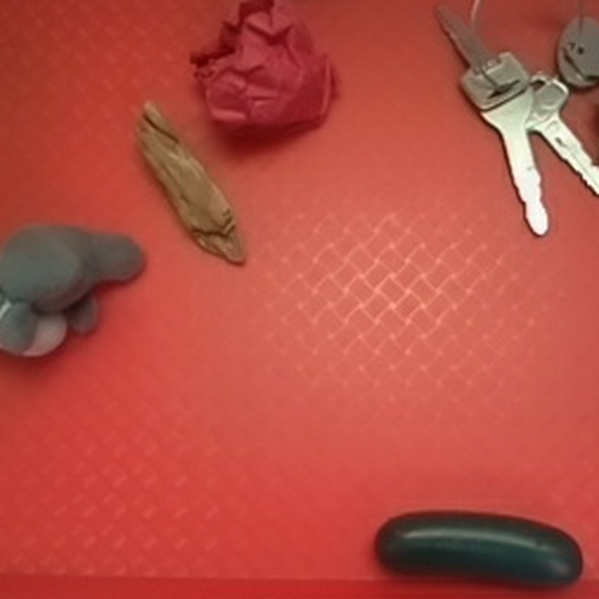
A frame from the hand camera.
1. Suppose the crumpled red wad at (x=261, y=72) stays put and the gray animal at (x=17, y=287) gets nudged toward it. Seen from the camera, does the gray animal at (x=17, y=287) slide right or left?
Right
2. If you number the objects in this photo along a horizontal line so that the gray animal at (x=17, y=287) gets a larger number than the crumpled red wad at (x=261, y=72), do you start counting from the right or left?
Right
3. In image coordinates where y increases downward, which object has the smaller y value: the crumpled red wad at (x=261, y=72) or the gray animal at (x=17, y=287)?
The crumpled red wad
